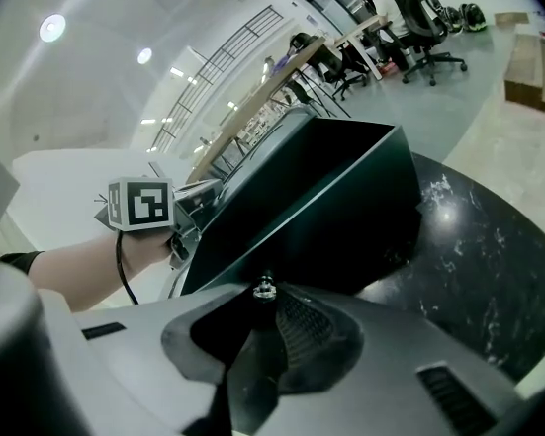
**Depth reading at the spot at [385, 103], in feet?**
3.4

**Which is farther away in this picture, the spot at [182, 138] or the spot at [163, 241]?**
spot at [182, 138]

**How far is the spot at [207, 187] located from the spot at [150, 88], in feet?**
23.9

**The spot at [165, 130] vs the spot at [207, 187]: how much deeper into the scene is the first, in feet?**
14.1

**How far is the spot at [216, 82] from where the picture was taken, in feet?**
12.5

